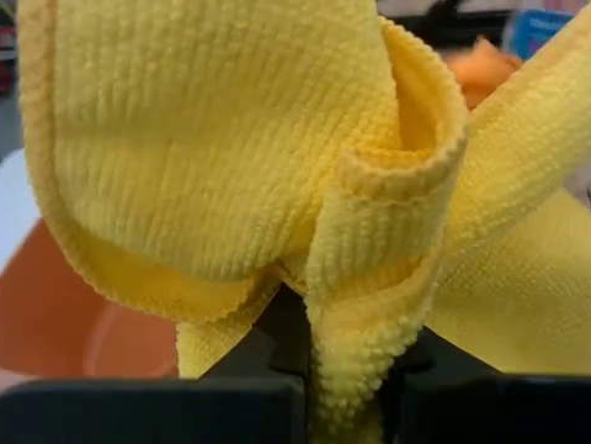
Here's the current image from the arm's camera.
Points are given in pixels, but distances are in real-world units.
Distance between pixel x=483, y=141 and pixel x=388, y=244 please
About 3.7 cm apart.
Estimate the camera's range to pixel x=69, y=61.
It's about 6.6 cm away.
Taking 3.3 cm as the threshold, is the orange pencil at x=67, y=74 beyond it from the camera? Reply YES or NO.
I don't see an orange pencil.
Where in the image do you see a yellow towel, and how far from the camera (in centimetres)?
x=360, y=307, 6.8 cm
